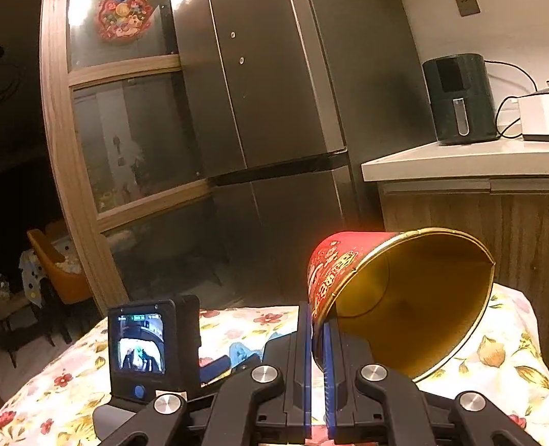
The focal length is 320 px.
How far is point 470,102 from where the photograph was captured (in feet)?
2.605

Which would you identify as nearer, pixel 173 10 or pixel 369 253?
pixel 369 253

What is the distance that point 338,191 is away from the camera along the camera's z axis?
0.788 m

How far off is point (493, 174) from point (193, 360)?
2.188ft

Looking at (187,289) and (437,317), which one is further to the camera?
(187,289)

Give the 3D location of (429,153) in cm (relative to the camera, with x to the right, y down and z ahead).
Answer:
(41.8, -19.6, 77.5)

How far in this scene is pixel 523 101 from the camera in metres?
0.644

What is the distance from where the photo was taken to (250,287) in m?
1.324

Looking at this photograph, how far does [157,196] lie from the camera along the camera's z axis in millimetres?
1253

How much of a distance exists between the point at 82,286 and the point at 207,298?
0.884 m

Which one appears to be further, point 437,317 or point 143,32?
point 143,32

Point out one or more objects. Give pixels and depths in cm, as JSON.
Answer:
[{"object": "red paper cup", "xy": [400, 295], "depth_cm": 16.5}, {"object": "wooden counter", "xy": [548, 162], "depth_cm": 44.7}, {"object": "grey fridge", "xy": [277, 80], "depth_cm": 80.4}]

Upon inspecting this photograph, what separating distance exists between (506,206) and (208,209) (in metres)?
1.187

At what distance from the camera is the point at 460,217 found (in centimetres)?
66.9

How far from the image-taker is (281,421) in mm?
69

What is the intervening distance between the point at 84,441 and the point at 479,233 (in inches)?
33.24

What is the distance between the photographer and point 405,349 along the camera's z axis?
144mm

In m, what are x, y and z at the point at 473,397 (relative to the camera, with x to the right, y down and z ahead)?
(0.049, 0.044, 0.059)
